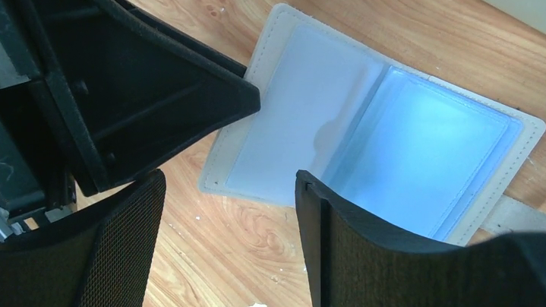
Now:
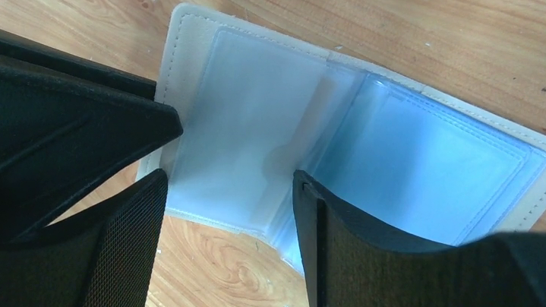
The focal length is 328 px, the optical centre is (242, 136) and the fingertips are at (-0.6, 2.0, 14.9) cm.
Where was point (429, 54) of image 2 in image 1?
[438, 74]
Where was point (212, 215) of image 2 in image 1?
[250, 191]
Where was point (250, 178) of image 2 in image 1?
[297, 152]
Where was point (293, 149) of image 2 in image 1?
[338, 124]
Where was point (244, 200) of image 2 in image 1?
[285, 173]
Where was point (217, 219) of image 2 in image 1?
[253, 194]
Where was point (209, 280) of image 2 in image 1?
[240, 244]
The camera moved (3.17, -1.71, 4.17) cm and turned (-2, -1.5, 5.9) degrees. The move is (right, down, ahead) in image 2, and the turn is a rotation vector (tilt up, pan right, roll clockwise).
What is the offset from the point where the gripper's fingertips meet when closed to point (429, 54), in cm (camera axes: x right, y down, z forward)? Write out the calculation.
Same point in image 1: (438, 74)
Lens distortion: small, but the point shifts too little to triangulate reliably
Depth by eye ≈ 13.3 cm
Right of the camera = (x - centre x) × depth / focal length = (429 - 242) × 13.3 / 328 = 7.6 cm
Down from the camera = (y - centre y) × depth / focal length = (54 - 136) × 13.3 / 328 = -3.3 cm
Offset = (right, down, depth) - fingertips = (7.6, -3.3, 13.3) - (-0.6, 2.0, 14.9) = (8.2, -5.3, -1.6) cm
Between the fingers? no
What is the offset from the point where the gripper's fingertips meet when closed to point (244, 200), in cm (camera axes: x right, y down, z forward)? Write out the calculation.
Same point in image 1: (285, 173)
Lens distortion: small
Corrected for the turn = (285, 173) rotated by (2, 1.5, -5.9) degrees = (297, 157)
Disparity in x = 297 - 244 = 53 px
Pixels from centre = 297 - 242 = 55 px
Depth = (focal length × move right - pixels from centre × move ahead) / disparity = (328 × 3.17 - 55 × 4.17) / 53 = (1039.76 - 229.35) / 53 = 810.41 / 53 = 15.3 cm
Right of the camera = (x - centre x) × depth / focal length = (244 - 242) × 15.3 / 328 = 0.1 cm
Down from the camera = (y - centre y) × depth / focal length = (200 - 136) × 15.3 / 328 = 3.0 cm
Offset = (right, down, depth) - fingertips = (0.1, 3.0, 15.3) - (-0.6, 2.0, 14.9) = (0.7, 1.0, 0.4) cm
Between the fingers? yes
